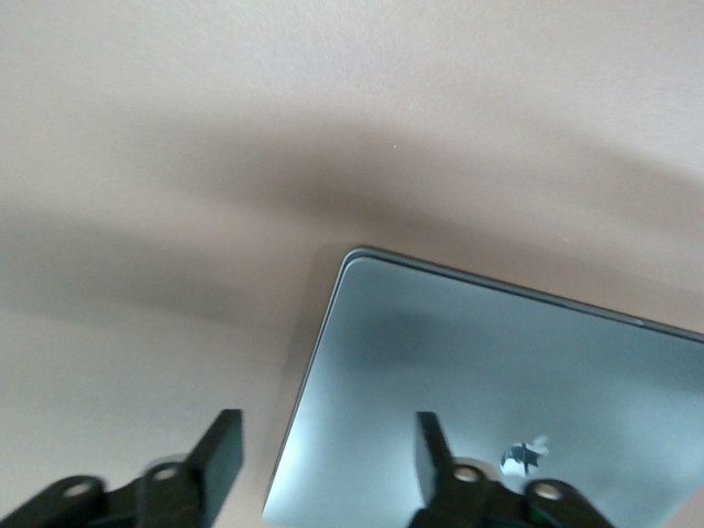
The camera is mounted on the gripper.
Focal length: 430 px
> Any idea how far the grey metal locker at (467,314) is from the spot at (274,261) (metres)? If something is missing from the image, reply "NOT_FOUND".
NOT_FOUND
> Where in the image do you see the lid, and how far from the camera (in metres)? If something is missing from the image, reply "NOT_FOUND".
(495,364), 0.249 m
